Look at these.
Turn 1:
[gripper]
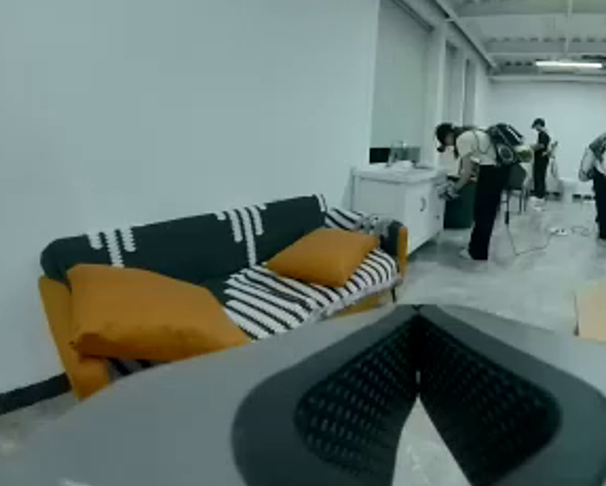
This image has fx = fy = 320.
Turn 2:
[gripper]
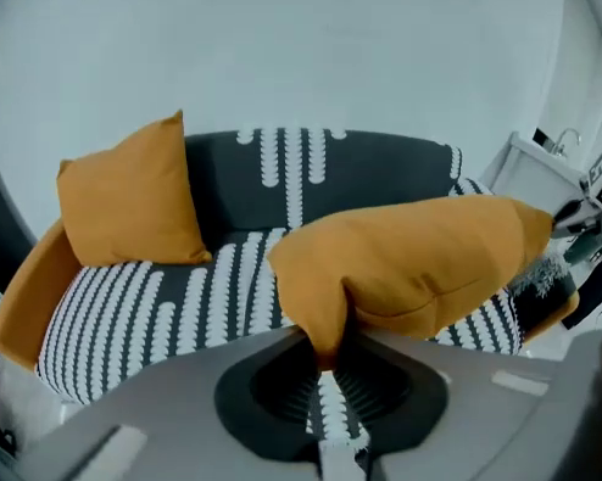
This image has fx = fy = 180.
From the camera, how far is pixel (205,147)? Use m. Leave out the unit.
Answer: 0.47
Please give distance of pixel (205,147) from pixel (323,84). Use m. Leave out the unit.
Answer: 0.38
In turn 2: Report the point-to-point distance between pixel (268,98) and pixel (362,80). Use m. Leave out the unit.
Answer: 0.28
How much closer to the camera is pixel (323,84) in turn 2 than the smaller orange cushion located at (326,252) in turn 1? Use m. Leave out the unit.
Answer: 1.20
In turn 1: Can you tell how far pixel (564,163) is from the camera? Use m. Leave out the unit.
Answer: 3.86
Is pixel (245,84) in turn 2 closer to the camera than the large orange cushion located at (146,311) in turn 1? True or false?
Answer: true
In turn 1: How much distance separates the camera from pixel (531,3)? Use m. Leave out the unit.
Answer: 2.41
